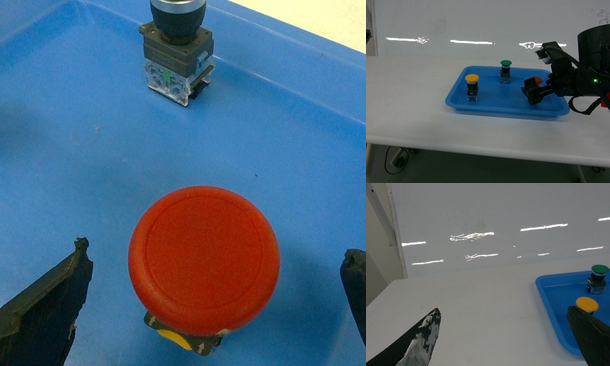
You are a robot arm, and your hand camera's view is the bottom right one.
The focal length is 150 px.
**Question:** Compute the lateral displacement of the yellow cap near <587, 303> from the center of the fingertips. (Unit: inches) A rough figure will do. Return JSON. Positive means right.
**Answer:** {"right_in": 7}

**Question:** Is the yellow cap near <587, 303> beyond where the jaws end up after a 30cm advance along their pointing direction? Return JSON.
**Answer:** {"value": false}

